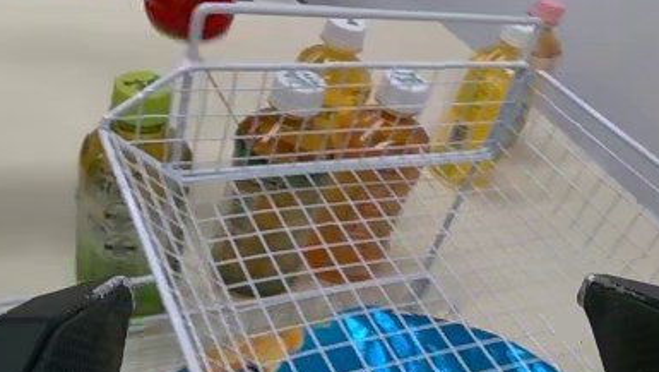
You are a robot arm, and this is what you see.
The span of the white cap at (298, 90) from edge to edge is 2.8 cm.
